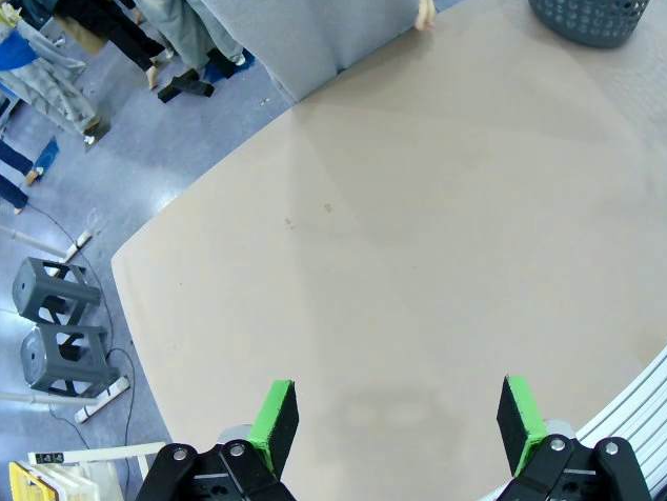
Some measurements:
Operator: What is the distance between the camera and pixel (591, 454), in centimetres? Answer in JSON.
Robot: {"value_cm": 7.3}
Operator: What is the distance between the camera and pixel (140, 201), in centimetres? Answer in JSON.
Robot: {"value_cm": 184.1}
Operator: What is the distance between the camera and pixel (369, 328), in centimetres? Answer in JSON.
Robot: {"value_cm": 42.7}
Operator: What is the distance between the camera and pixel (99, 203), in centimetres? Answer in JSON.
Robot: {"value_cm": 197.3}
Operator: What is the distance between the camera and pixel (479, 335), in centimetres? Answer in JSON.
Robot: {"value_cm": 38.7}
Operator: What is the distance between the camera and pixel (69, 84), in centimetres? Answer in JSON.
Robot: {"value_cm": 187.2}
